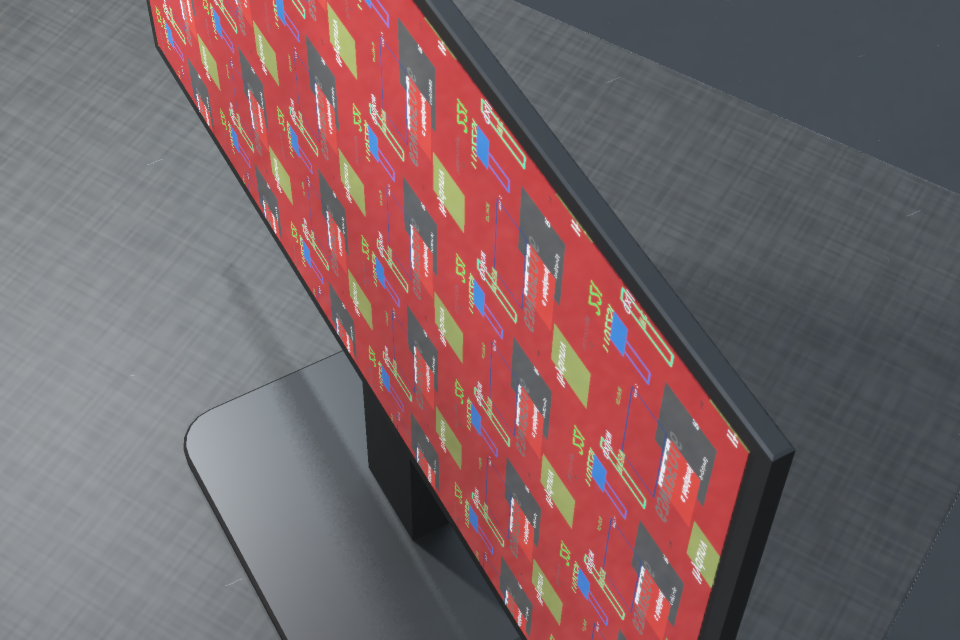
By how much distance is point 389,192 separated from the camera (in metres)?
0.718

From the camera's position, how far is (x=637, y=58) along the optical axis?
122.7 centimetres

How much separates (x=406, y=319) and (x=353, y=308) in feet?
0.281

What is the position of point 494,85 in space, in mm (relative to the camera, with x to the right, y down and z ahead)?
(5, -76, 566)

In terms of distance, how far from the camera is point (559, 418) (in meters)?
0.639

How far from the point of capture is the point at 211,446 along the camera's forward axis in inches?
40.54

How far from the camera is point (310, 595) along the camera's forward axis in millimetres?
976

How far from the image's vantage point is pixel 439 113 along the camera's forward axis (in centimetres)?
62.1

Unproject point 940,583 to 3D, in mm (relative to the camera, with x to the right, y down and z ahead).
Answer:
(466, 267, 1772)

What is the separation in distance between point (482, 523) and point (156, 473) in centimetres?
30.0

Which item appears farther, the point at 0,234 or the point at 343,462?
the point at 0,234

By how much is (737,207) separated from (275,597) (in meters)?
0.405

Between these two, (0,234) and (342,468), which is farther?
(0,234)

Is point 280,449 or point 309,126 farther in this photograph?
point 280,449

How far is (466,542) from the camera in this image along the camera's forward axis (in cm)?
84.3

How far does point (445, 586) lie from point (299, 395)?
0.154 m

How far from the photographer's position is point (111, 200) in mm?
1147
